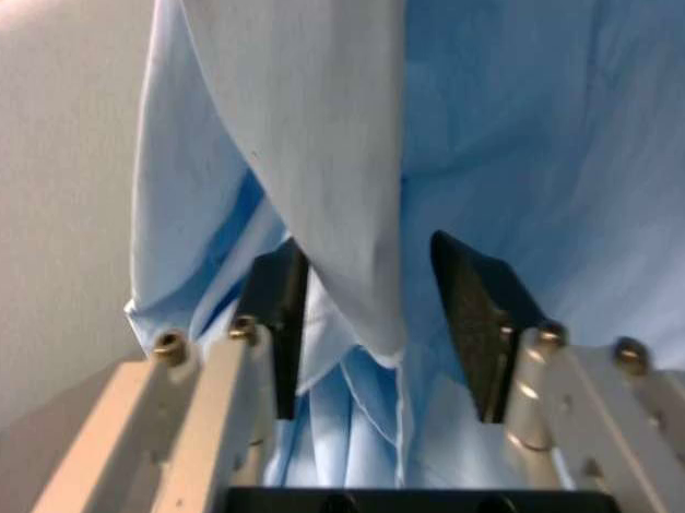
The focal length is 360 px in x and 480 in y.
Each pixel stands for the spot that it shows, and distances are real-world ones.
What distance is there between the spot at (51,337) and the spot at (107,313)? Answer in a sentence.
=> I'd say 7.4 cm.
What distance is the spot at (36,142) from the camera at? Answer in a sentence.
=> The depth is 43.6 cm.
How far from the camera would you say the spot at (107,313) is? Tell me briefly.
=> Roughly 48.7 cm.
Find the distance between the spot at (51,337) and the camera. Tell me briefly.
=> Somewhere near 47.7 cm.
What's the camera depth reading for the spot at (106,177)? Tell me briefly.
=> Maybe 45.9 cm.
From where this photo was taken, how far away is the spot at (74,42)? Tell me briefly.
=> 42.8 cm, roughly.
